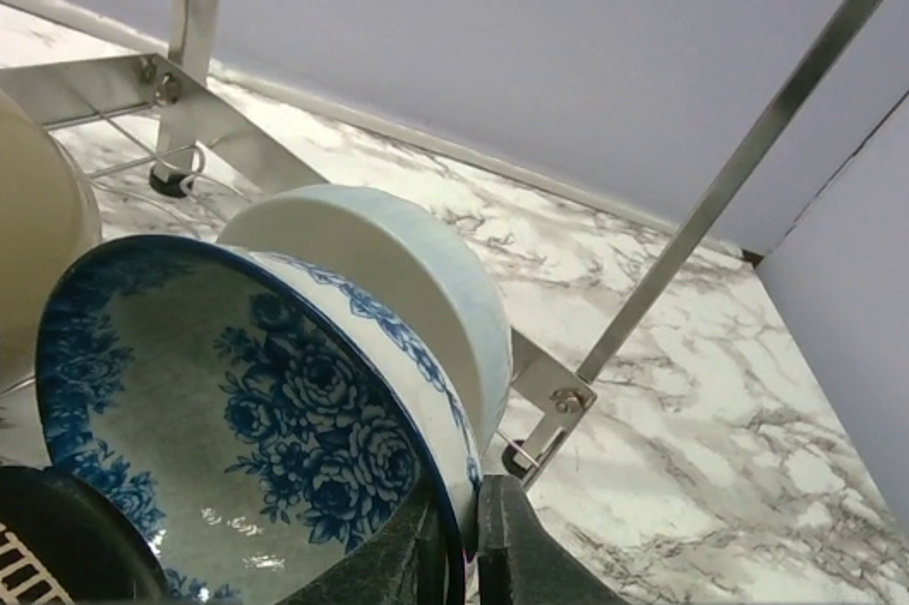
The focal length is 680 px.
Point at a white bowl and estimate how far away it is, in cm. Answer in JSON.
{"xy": [366, 235], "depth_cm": 20.1}
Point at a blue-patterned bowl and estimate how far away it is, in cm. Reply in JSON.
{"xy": [232, 391], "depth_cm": 17.4}
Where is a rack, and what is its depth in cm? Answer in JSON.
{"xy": [88, 91], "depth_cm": 31.5}
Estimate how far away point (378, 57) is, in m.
0.528
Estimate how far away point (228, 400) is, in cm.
17.5
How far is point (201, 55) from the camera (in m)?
0.339
